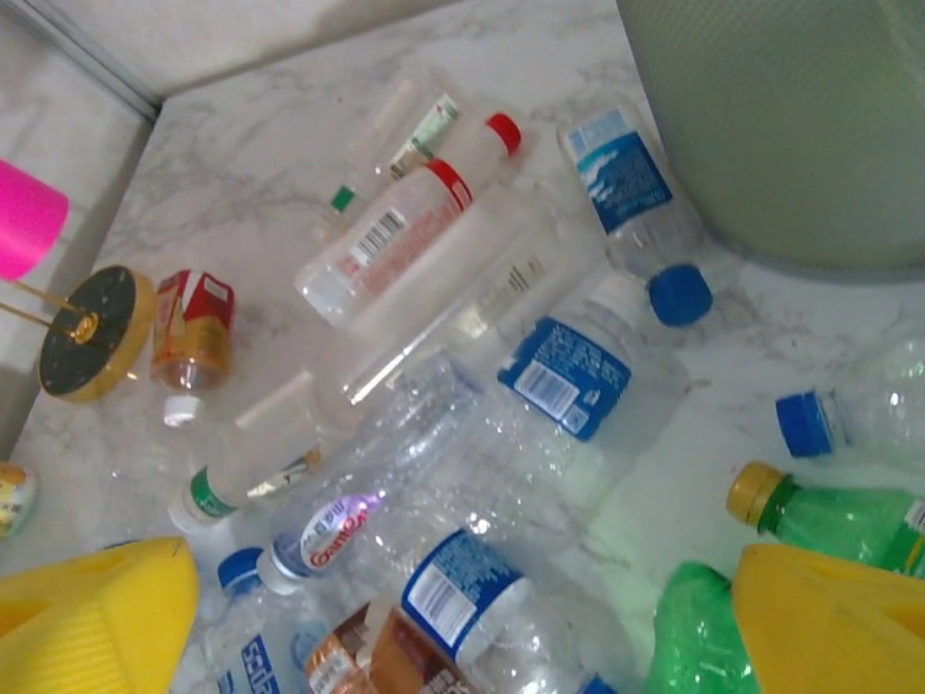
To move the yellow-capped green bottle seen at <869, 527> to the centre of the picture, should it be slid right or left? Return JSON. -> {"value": "left"}
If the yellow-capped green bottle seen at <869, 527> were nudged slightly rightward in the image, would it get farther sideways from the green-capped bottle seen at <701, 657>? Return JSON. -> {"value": "yes"}
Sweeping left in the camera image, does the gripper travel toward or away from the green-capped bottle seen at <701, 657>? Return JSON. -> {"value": "away from"}
